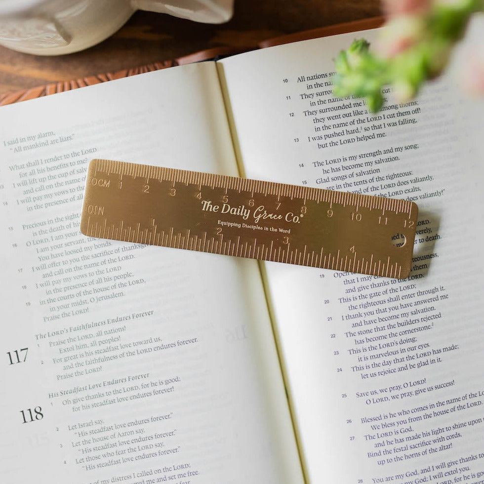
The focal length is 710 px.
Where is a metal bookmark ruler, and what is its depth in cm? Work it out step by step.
Pixel: (248, 219)
Endpoints: (85, 196), (414, 238)
Apparent size = √((414 − 85)² + (238 − 196)²) = 332 px
Physical size ≈ 12.4 cm
Distance = focal length × physical size / apparent size = 710 × 12.4 / 332 = 26.5 cm
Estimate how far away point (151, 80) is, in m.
0.26
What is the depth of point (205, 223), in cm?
26.5
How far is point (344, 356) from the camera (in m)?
0.27
